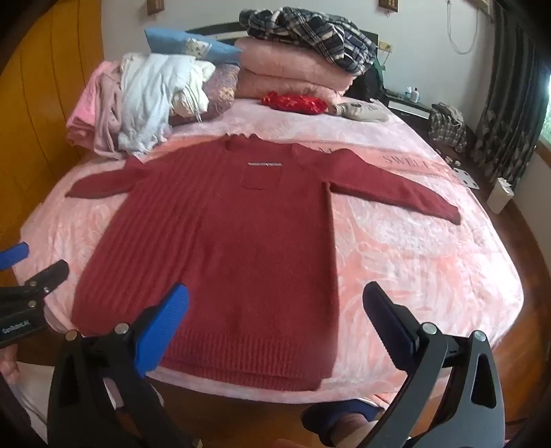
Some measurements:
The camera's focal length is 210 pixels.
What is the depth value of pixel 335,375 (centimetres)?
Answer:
Looks like 22.4 centimetres.
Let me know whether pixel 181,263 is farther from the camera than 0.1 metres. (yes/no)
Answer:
Yes
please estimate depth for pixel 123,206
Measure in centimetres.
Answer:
39.2 centimetres from the camera.
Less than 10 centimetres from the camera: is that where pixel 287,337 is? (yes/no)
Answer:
No
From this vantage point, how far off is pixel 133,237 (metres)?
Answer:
0.349 metres or so.
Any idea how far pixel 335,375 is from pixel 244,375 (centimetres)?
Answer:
Around 12.0 centimetres, point to point.
